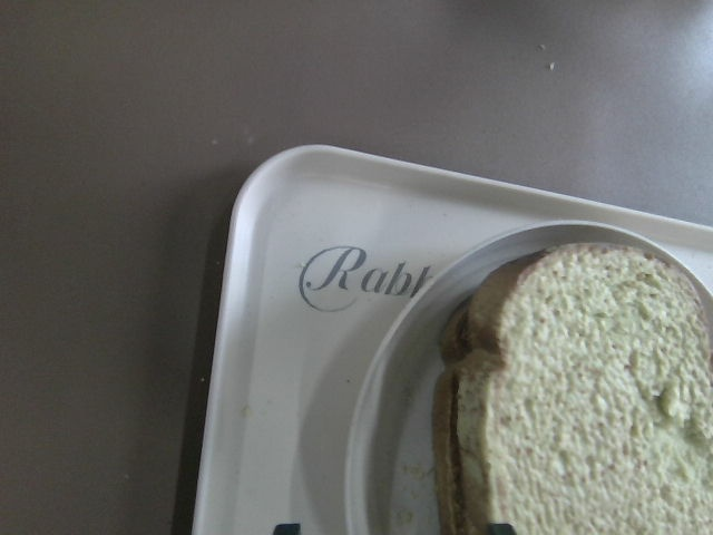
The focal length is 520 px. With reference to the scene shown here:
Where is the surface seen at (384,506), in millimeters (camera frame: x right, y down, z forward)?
(11, 92, 201)

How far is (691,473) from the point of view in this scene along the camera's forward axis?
189mm

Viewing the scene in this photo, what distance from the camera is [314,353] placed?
20.3 centimetres

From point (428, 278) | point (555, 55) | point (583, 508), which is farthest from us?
point (555, 55)

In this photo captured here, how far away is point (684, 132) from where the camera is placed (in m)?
0.272

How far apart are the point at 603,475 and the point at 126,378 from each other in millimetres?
169

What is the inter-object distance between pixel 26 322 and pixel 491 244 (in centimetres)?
17.7

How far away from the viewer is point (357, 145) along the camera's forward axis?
216 millimetres

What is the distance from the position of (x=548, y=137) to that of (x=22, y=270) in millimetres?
225

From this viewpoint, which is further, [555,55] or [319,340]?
[555,55]

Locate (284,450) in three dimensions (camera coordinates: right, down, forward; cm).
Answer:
(-2.7, 6.8, 19.7)

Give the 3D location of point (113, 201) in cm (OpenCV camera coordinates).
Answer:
(-8.8, -2.5, 18.6)

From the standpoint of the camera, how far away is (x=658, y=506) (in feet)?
0.601

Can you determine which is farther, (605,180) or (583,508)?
(605,180)

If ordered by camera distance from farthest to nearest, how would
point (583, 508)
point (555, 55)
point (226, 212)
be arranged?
point (555, 55) → point (226, 212) → point (583, 508)

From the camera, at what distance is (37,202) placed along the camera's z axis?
179 mm

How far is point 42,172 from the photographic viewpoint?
0.180 meters

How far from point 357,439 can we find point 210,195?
0.110 metres

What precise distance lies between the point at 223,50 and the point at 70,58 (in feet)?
0.178

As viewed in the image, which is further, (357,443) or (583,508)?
(357,443)

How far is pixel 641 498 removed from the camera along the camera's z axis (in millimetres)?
181

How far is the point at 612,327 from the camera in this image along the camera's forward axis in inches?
7.36

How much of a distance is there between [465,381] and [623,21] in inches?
8.38
